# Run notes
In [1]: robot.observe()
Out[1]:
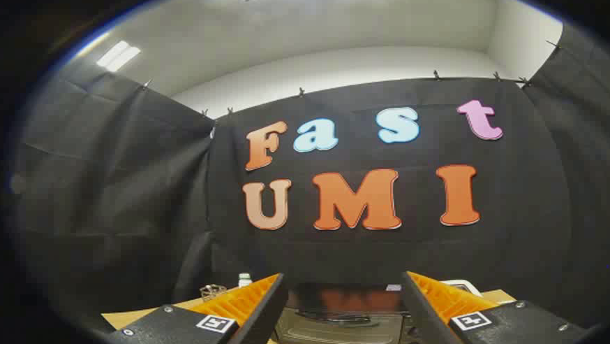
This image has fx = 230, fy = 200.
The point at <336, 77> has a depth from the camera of 70.6 inches.
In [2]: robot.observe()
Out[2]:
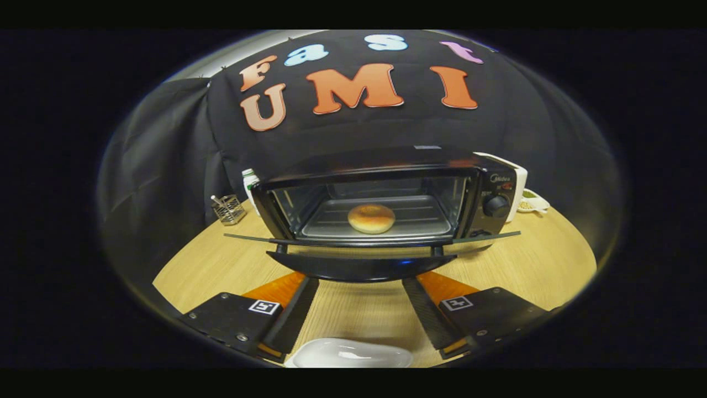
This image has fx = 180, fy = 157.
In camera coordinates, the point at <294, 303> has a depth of 3.3 inches.
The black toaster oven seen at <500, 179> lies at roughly 6.2 inches from the camera.
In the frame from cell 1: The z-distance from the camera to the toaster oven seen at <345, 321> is 12.6 inches.
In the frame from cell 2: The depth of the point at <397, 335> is 6.2 inches.
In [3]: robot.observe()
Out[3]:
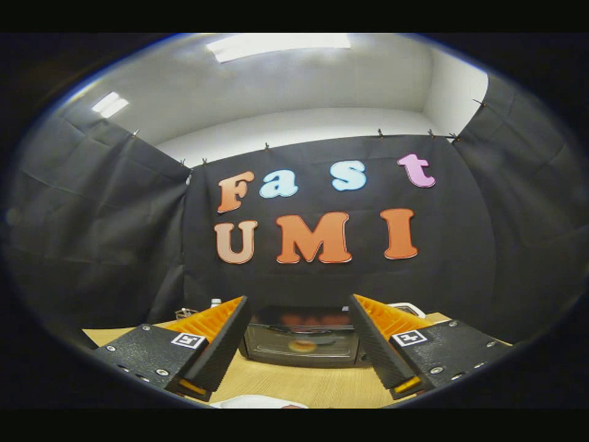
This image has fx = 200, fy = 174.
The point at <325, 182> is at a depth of 42.4 inches.
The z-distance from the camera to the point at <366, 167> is 40.9 inches.
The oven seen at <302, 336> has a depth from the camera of 13.9 inches.
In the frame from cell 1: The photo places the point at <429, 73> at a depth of 59.8 inches.
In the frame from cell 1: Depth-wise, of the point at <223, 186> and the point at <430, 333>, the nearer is the point at <430, 333>.
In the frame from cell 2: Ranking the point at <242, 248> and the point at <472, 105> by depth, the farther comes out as the point at <472, 105>.
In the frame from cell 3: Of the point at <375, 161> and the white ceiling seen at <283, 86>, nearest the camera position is the point at <375, 161>.
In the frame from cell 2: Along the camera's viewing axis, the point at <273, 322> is 2.4 inches out.
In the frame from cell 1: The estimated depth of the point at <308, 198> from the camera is 41.7 inches.
